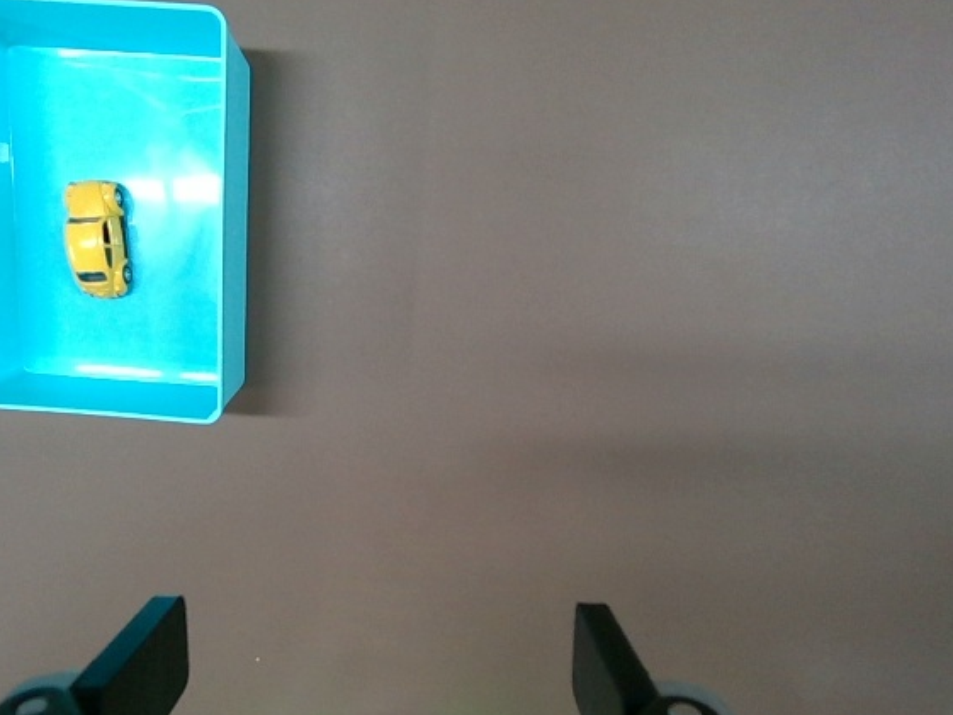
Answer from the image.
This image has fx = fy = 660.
If you faced the camera, which of your ears, right or left, would be farther from the car? Left
Suppose the car gets flicked horizontally so it crosses the whole picture before leaving. Does it go left or right? Right
